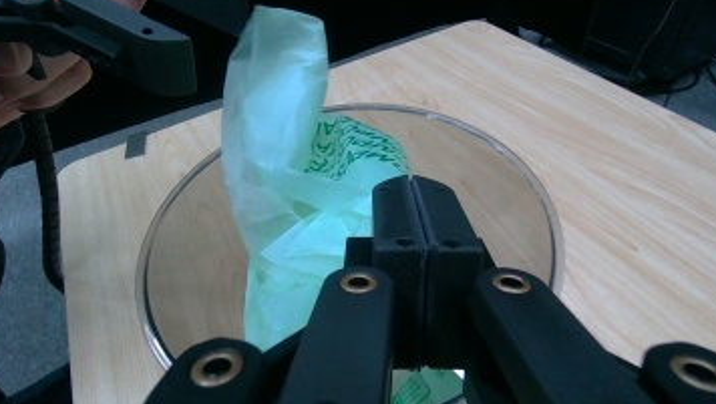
How much distance lies between the surface at (155,204) and the bag located at (274,105), point to point? Use centimetres. Answer in JSON.
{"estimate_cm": 32.6}

the camera and the bag located at (274,105) less than 20 cm apart? Answer in JSON.
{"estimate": true}

What's the camera's distance to the surface at (91,125)? Use centimetres. Answer in JSON.
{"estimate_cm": 120.0}

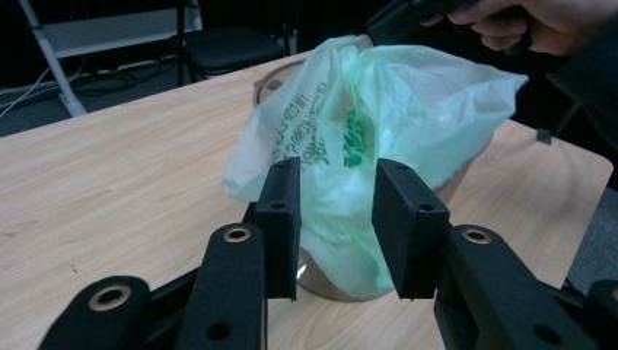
How much distance lies between the bag located at (407,110) and the surface at (236,83), point to point? Use centimetres. Answer in JSON.
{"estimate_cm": 45.9}

the camera and the bag located at (407,110) less than 47 cm apart? Answer in JSON.
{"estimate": true}

What's the camera's distance to the surface at (236,83)? Use centimetres. Answer in JSON.
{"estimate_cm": 59.0}

